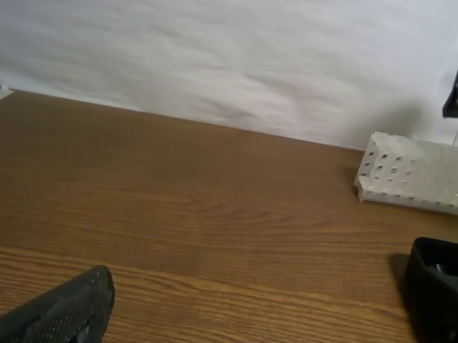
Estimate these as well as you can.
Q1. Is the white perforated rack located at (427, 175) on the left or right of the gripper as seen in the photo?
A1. That's right.

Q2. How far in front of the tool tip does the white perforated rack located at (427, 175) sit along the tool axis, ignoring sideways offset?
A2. 35.4 cm in the pointing direction.

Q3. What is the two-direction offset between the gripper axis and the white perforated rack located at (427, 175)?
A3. It's 22.6 cm right and 13.6 cm down.

